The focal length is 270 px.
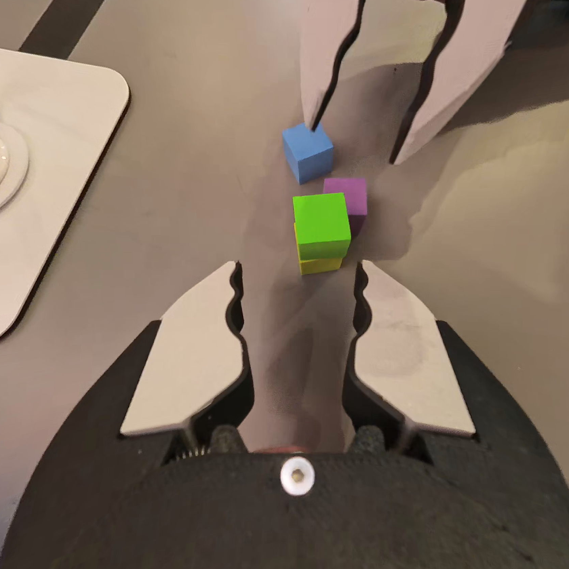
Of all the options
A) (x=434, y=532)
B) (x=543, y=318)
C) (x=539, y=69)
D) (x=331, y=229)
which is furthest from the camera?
(x=539, y=69)

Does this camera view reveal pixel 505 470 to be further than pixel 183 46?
No

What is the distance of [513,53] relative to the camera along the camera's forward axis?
0.203 m

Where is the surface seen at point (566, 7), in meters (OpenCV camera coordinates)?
(0.229, -0.224, 0.208)

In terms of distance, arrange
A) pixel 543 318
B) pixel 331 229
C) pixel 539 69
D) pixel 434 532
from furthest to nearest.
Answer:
pixel 539 69
pixel 543 318
pixel 331 229
pixel 434 532

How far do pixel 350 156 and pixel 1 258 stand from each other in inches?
9.81

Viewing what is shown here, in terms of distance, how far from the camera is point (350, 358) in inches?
2.99

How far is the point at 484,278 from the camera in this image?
16.4cm

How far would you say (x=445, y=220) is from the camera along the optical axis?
0.176 metres

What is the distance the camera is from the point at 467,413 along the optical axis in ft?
0.198

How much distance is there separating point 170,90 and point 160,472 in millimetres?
265

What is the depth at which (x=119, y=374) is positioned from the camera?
7.4cm

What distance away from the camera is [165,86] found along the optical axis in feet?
0.740

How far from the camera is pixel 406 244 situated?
0.175 metres

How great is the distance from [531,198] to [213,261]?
21.7cm

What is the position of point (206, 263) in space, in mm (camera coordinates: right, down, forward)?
(-51, -14, 185)

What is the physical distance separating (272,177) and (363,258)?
0.285 feet

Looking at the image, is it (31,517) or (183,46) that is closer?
(31,517)

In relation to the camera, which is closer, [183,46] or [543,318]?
[543,318]

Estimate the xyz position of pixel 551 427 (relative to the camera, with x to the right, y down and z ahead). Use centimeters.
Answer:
(14.8, 7.9, 14.1)

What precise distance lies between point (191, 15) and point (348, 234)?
0.262 meters

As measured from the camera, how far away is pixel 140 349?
0.082 m

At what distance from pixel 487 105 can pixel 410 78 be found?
0.197ft
